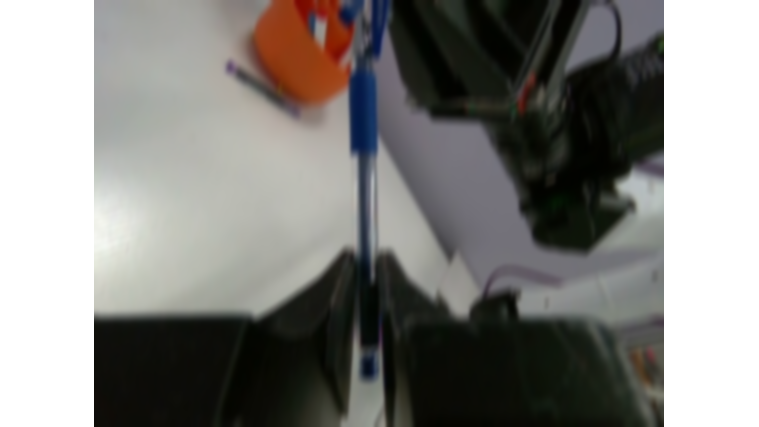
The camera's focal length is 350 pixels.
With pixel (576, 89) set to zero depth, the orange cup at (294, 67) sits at twenty-two centimetres.
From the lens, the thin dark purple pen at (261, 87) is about forty-five centimetres away.
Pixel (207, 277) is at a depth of twenty-nine centimetres.
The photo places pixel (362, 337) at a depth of thirteen centimetres.
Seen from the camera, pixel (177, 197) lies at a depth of twenty-nine centimetres.
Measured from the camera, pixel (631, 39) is fifty-five centimetres away.
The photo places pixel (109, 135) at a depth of twenty-seven centimetres.
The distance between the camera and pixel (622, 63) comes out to twenty-one centimetres.
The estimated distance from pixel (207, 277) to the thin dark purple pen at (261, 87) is twenty-seven centimetres.
